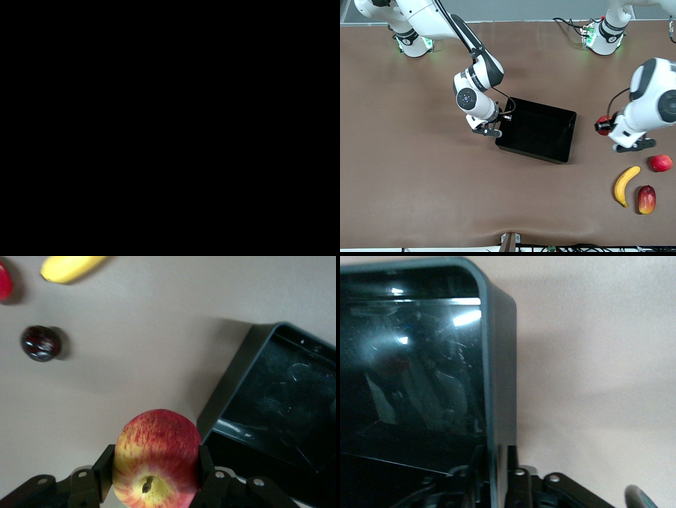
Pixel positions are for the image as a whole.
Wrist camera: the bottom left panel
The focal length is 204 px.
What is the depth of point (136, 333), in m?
0.363
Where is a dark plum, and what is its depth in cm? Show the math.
Location: (40, 343)
Edge pixels: (41, 326), (41, 361)
Apparent span = 361 − 326 = 35 px
Physical span ≈ 6.0 cm
Depth = focal length × physical span / apparent span = 204 × 6.0 / 35 = 35.0 cm
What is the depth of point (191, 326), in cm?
35.3
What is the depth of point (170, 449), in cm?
12.6
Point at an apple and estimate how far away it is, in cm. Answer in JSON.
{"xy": [157, 451], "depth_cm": 12.5}
